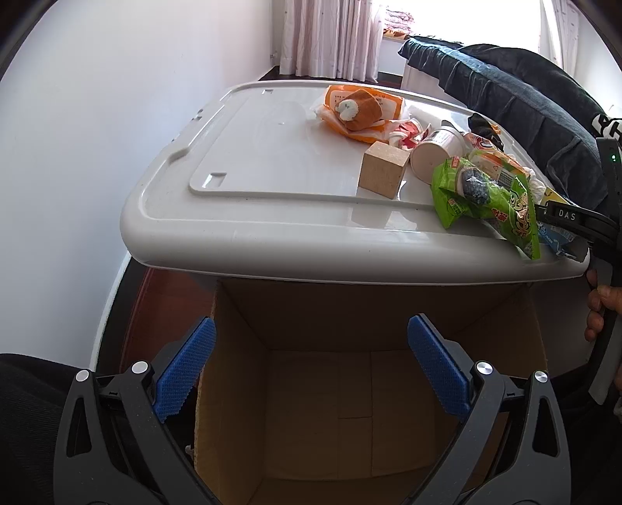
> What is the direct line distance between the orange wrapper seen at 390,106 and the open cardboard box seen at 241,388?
404 mm.
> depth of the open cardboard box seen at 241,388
250 mm.
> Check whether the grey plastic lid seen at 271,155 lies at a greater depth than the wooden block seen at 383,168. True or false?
True.
